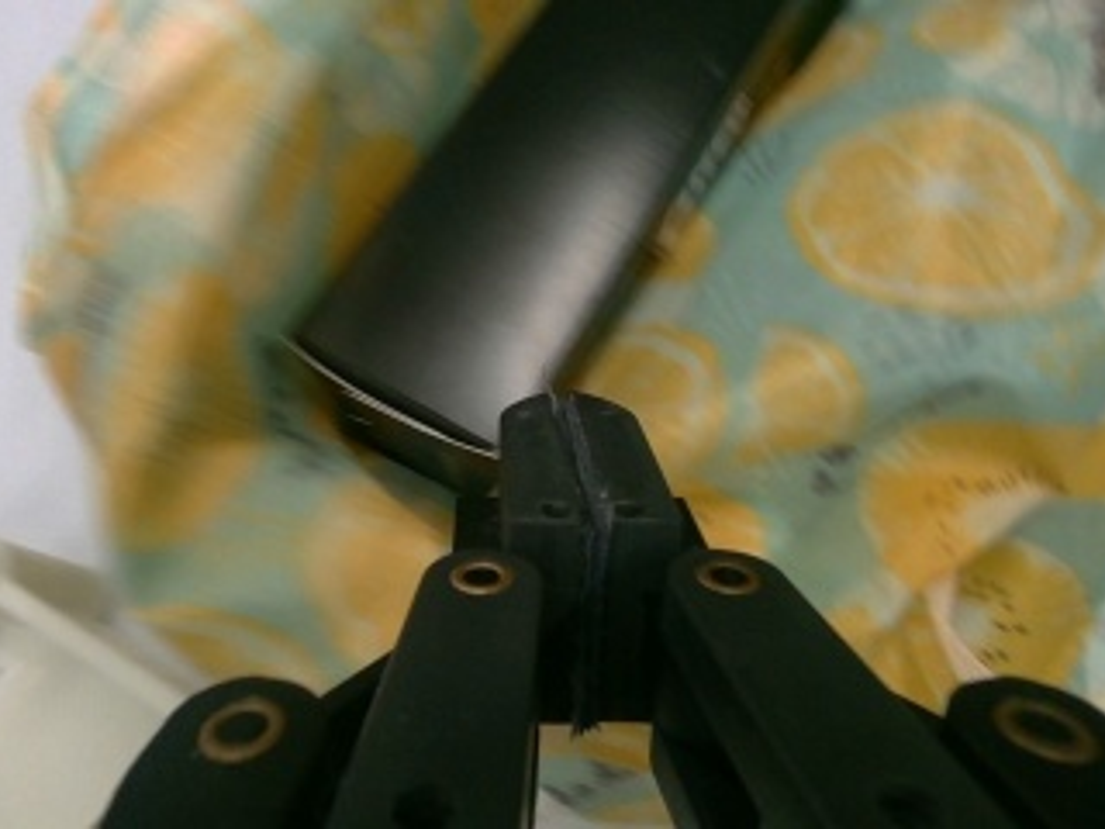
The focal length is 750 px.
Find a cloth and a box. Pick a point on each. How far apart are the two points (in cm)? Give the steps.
Cloth: at (944, 226), depth ≈ 13.5 cm
Box: at (530, 226), depth ≈ 14.4 cm
Difference across the image ≈ 7.5 cm
Depth difference = 14.4 − 13.5 = 0.9 cm
Straight-line distance = √(difference across the image² + depth difference²) = √(7.5² + 0.9²) = 7.6 cm
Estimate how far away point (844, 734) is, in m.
0.052
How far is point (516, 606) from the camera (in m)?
0.068
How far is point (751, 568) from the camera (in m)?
0.073
